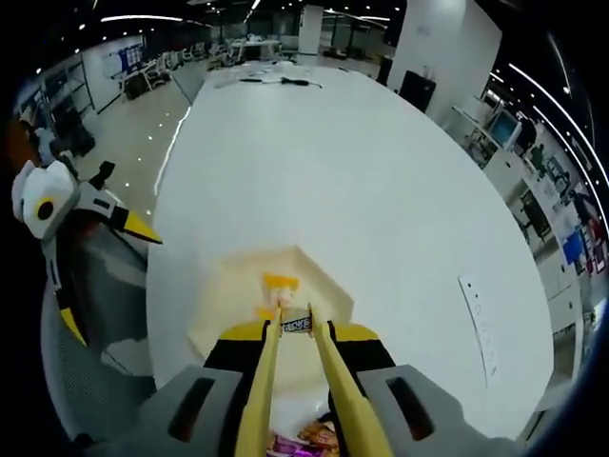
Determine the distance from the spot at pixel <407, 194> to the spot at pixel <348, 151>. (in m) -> around 0.187 m
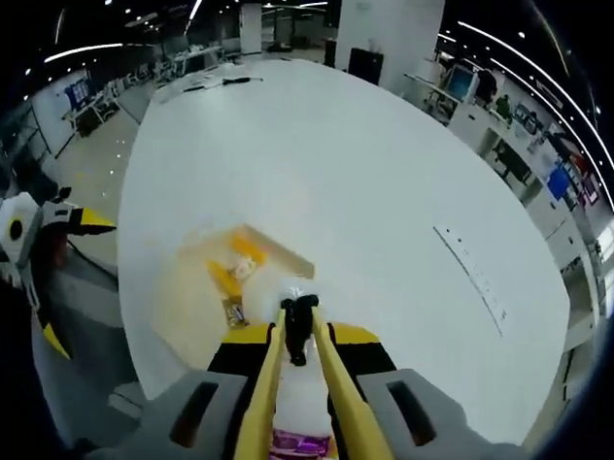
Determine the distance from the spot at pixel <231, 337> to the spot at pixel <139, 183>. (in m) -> around 0.492 m
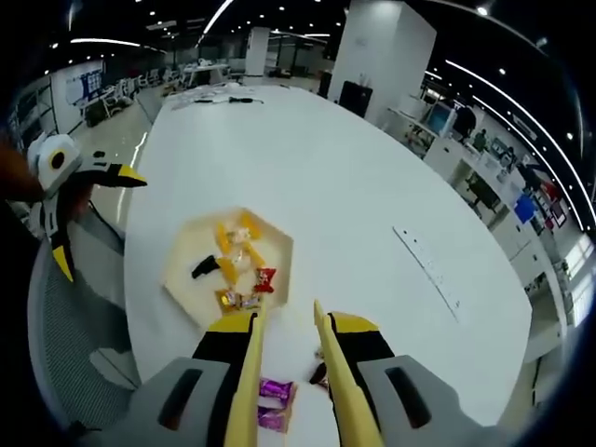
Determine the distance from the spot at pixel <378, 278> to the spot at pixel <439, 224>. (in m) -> around 0.344 m
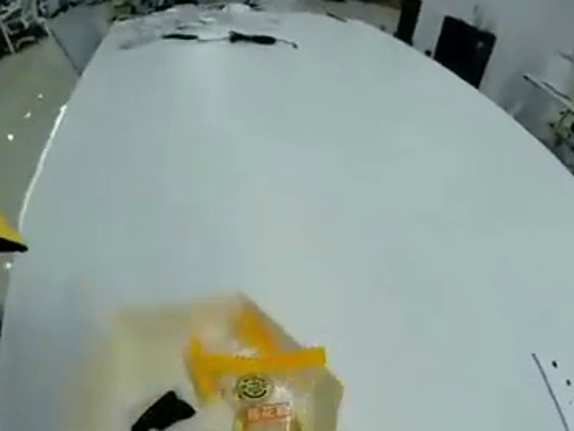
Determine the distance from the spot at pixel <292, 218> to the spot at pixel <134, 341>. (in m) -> around 0.227 m
